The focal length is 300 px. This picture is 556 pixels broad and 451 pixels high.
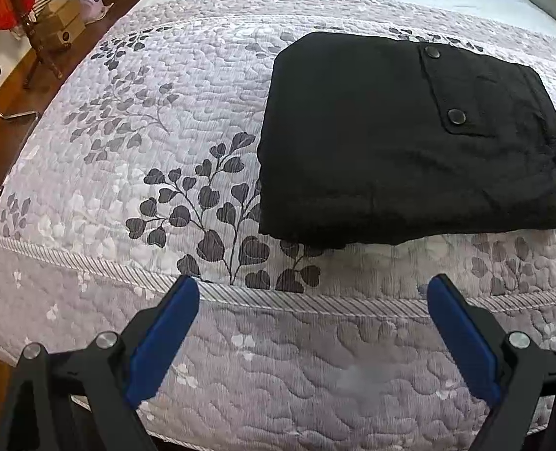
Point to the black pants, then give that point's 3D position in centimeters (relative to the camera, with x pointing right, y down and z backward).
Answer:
(408, 141), at (10.4, -6.7, -22.0)

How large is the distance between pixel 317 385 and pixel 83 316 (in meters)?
0.23

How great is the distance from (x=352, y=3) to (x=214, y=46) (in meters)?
0.32

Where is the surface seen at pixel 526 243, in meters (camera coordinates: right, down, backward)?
(0.265, 0.026, -0.246)

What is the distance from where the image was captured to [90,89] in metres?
0.41

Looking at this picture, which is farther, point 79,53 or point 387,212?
point 79,53

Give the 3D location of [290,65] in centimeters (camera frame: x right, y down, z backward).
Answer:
(1.0, -16.1, -27.5)

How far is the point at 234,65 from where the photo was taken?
1.275ft

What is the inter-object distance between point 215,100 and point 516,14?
85.3 centimetres

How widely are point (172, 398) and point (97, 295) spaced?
124 millimetres

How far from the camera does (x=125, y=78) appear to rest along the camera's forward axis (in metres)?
0.41

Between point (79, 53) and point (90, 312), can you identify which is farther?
point (79, 53)

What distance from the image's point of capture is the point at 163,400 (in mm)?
220

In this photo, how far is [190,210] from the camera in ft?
0.94

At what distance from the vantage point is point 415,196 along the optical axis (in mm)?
201

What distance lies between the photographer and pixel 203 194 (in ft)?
0.96

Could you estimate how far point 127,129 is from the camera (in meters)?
0.35

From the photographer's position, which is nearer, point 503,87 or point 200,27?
point 503,87
